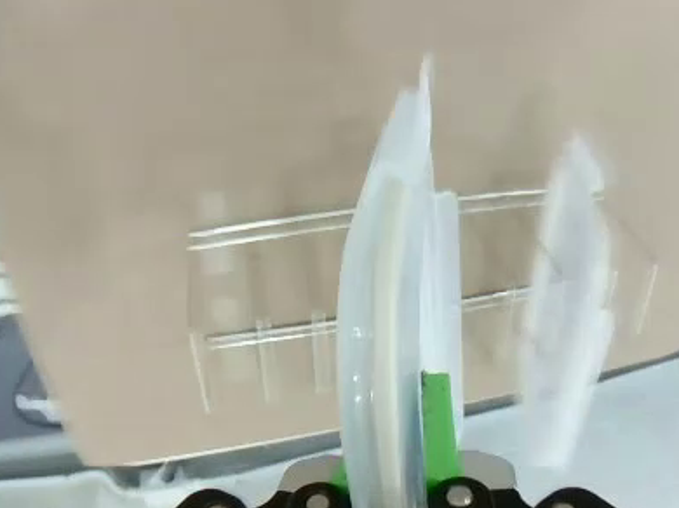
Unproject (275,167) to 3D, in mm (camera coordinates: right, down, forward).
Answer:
(-41, -55, 406)

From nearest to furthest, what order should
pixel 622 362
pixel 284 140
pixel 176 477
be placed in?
pixel 284 140 → pixel 622 362 → pixel 176 477

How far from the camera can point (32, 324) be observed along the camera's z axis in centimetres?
42.6

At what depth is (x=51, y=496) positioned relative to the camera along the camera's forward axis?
1581mm

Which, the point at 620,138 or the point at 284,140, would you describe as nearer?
the point at 284,140

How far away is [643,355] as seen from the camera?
57.8cm

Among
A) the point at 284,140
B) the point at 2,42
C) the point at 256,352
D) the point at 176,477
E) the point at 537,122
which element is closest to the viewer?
the point at 2,42

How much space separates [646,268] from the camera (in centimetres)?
51.8

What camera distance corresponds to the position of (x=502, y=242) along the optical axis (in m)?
0.471

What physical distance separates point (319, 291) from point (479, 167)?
145mm

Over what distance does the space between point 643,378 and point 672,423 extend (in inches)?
8.71

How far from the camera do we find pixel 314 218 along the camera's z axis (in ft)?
1.407

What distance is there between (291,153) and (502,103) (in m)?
0.145

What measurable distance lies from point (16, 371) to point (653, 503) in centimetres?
174.3

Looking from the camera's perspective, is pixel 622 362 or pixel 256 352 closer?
pixel 256 352

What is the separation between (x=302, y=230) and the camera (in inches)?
17.01

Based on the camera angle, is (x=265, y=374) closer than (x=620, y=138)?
No

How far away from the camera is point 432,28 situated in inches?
14.81

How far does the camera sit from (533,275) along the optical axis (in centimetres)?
49.2

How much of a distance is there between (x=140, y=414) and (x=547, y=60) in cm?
40.8

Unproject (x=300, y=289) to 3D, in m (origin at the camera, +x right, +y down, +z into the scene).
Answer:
(-0.029, 0.025, 0.458)

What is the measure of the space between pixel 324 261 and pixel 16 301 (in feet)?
0.740

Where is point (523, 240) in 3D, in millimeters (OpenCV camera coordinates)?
(140, -11, 473)
